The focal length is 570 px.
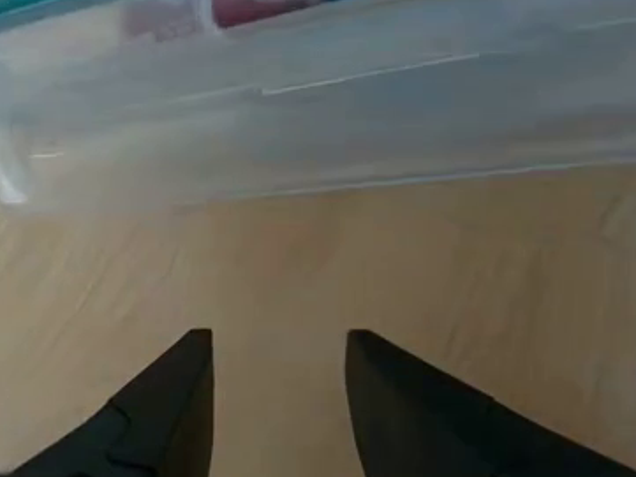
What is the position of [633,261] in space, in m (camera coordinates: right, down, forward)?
(0.072, 0.006, 0.144)

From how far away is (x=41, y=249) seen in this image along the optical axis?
19.2cm

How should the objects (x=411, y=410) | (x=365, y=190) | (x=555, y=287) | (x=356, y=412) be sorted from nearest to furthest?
1. (x=411, y=410)
2. (x=356, y=412)
3. (x=555, y=287)
4. (x=365, y=190)

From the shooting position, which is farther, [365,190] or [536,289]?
[365,190]

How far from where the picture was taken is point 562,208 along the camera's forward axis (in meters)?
0.152

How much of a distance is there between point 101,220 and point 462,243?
0.116 meters

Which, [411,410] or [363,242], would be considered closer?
[411,410]

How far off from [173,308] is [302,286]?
0.041 metres

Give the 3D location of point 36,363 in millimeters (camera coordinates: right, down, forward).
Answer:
(-94, 42, 178)

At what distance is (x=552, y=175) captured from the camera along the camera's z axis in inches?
6.13

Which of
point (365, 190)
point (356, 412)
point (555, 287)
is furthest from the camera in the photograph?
point (365, 190)

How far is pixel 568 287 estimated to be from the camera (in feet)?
0.478

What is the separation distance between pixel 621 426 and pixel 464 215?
6.0 cm

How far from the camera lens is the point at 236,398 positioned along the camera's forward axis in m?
0.158

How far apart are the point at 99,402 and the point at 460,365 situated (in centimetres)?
10.6

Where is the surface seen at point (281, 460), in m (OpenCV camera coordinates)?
(-0.010, 0.059, 0.150)

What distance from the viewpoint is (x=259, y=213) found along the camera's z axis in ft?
0.573

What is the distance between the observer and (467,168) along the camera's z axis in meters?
0.161

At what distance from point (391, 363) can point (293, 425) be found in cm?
6.9

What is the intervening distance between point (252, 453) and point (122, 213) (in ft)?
0.295

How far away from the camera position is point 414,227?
0.160 meters

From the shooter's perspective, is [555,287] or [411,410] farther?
[555,287]

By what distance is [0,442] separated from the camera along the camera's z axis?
0.173 metres
